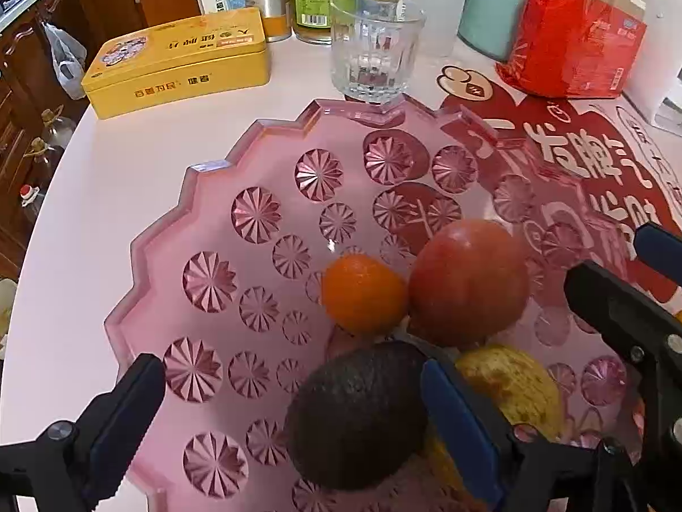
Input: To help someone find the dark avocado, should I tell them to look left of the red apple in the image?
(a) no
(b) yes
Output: (b) yes
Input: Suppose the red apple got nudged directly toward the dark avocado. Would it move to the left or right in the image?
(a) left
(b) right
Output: (a) left
